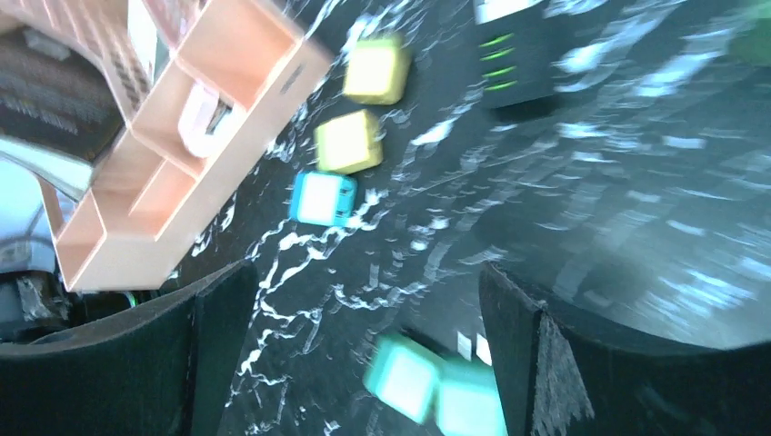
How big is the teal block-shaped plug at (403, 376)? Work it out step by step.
Real size ~ 4.5 cm
Opposite edges: (391, 407), (417, 344)
Size in pixels = sqrt((417 - 391)**2 + (407 - 344)**2) = 68 px
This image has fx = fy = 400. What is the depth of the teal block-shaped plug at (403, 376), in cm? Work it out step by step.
Depth = focal length * real size / size in pixels = 400 * 4.5 / 68 = 26.5 cm
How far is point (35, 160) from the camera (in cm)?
32.8
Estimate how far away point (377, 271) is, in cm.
31.4
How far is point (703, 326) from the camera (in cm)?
21.1
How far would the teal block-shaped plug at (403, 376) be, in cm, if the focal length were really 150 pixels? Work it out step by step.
Depth = focal length * real size / size in pixels = 150 * 4.5 / 68 = 9.9 cm
